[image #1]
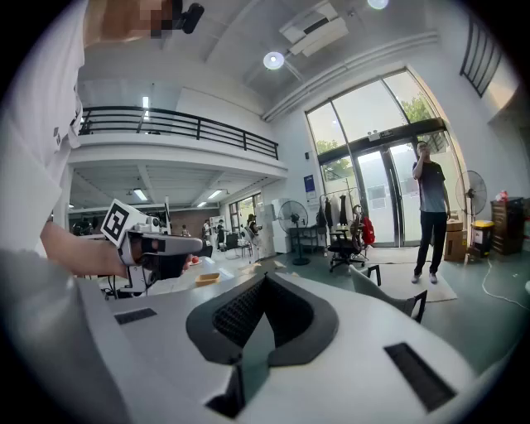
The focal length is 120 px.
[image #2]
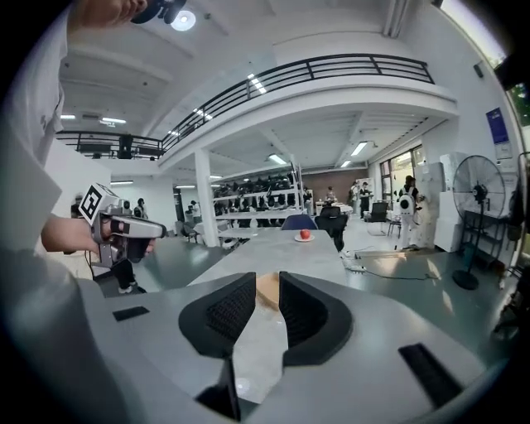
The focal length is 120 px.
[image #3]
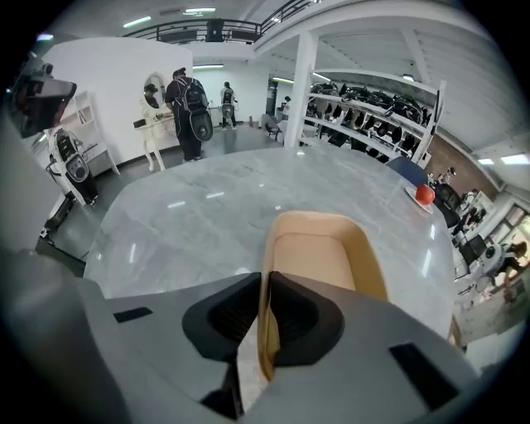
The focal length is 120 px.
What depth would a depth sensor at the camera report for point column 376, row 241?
0.17 m
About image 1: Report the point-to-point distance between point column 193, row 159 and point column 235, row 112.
2.17 m
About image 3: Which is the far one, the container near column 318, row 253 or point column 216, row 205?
point column 216, row 205
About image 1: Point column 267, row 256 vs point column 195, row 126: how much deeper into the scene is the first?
1.22 m
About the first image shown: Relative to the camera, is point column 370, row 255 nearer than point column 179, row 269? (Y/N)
N
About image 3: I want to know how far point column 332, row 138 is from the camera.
2.20 m
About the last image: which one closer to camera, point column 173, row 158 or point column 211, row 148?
point column 173, row 158
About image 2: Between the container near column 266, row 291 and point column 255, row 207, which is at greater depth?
point column 255, row 207
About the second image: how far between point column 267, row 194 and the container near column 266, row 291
1.73 m
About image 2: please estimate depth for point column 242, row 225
3.32 m
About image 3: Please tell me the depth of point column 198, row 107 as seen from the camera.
1.28 m
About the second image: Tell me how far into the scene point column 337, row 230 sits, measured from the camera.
1.78 m
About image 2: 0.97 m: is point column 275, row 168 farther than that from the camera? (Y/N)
Y
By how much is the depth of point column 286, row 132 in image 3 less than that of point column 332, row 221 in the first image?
0.42 m
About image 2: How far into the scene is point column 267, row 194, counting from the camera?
2.06 m
